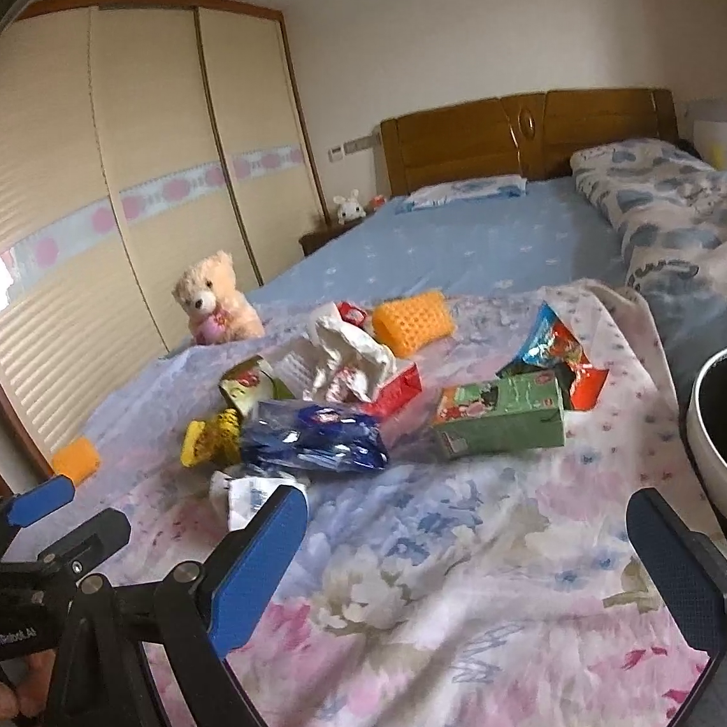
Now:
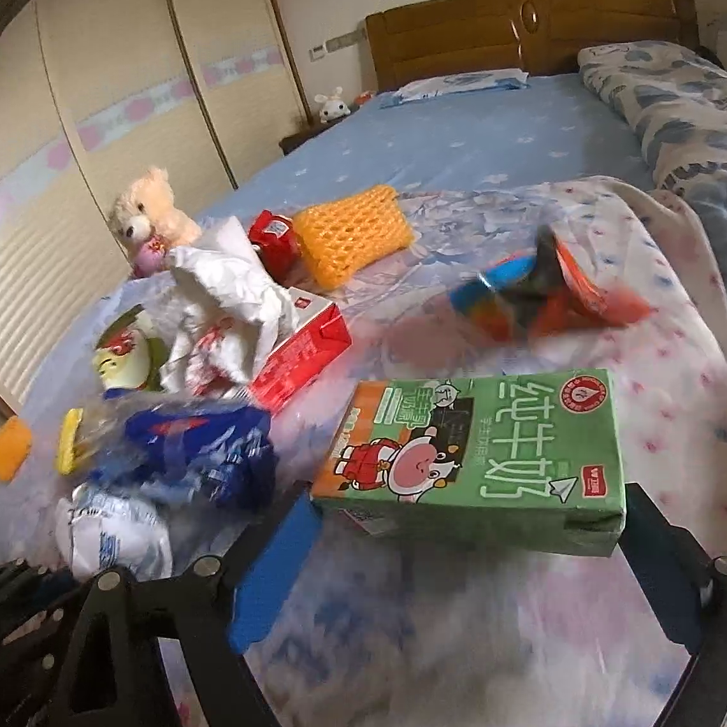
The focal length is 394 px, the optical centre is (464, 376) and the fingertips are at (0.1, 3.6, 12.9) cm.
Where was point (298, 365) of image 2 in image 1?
[390, 400]
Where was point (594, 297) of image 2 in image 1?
[573, 360]
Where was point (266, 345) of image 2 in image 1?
[382, 380]
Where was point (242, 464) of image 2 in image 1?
[371, 443]
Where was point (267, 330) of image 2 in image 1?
[385, 370]
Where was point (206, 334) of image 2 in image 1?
[342, 370]
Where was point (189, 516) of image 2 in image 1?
[320, 485]
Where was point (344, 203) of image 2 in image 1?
[410, 301]
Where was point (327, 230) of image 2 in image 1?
[401, 319]
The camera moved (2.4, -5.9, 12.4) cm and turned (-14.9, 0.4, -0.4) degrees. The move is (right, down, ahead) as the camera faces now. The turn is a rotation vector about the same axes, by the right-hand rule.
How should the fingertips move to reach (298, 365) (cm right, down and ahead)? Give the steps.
Same point in image 1: (390, 400)
Lens distortion: too large to triangulate
Depth ≈ 19.3 cm
Right of the camera ≈ -8.7 cm
Down from the camera ≈ -0.6 cm
Offset = (right, down, depth) - fingertips = (-8.7, -0.6, 19.3) - (0.1, 3.6, 12.9) = (-8.8, -4.2, 6.4) cm
Would closing now pinch that exact spot? no
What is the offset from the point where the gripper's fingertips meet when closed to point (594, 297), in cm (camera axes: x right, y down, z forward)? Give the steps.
Same point in image 1: (573, 360)
Lens distortion: too large to triangulate
Depth ≈ 15.9 cm
Right of the camera ≈ 5.6 cm
Down from the camera ≈ -3.4 cm
Offset = (right, down, depth) - fingertips = (5.6, -3.4, 15.9) - (0.1, 3.6, 12.9) = (5.5, -7.0, 3.0) cm
Would closing now pinch that exact spot? no
